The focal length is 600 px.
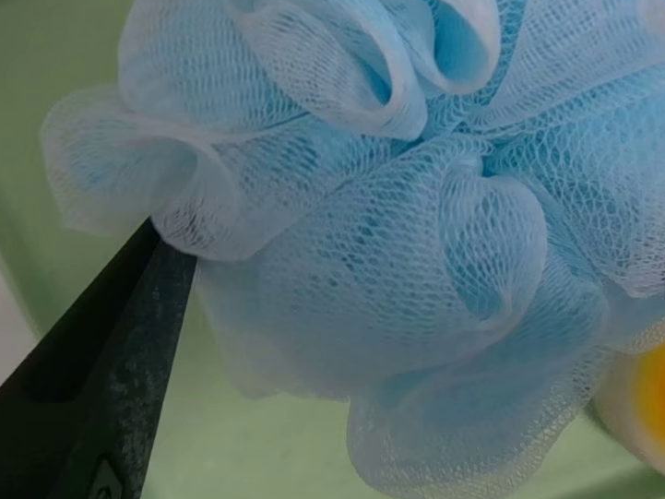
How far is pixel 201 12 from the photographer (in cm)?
8.6

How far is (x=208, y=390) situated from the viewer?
0.204 meters

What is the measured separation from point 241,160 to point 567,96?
0.047 metres

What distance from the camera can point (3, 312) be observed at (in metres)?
0.207

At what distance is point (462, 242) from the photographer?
0.083m

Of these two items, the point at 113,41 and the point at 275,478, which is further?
the point at 275,478

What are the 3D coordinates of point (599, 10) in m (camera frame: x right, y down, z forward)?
(0.036, -0.032, 0.075)

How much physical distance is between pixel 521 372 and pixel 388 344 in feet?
0.090

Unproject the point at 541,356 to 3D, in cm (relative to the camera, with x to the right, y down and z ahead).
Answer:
(3.5, 1.8, 9.8)

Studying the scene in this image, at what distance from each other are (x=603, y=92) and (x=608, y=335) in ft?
0.142

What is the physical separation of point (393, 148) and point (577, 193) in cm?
2.8

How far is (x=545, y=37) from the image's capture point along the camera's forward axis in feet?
0.255

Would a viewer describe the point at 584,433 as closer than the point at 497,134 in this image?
No

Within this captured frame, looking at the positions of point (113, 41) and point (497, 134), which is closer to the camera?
point (497, 134)

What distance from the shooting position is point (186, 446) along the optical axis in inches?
8.20

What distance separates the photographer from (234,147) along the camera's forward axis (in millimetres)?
87

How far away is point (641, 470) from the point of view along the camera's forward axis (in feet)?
0.650

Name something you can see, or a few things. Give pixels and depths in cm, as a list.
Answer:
- bath pouf [426,207]: 8.2 cm
